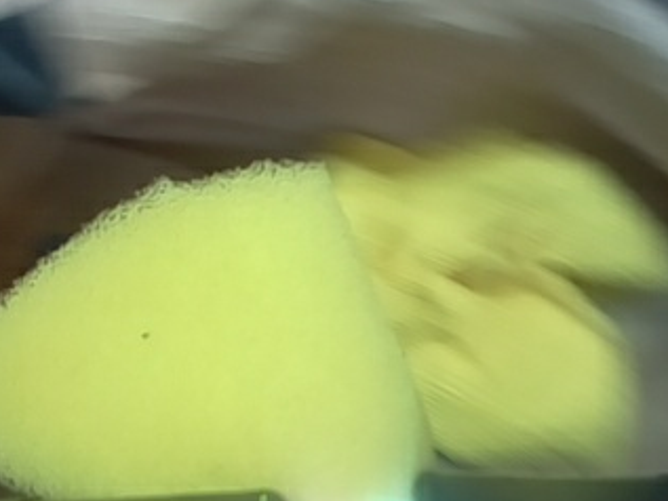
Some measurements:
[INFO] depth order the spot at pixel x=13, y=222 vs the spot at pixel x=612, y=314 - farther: The spot at pixel x=13, y=222
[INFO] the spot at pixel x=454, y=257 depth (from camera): 7.3 inches
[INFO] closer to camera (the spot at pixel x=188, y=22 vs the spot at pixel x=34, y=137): The spot at pixel x=188, y=22
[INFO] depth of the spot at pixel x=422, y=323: 7.9 inches
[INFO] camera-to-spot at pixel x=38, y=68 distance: 5.5 inches
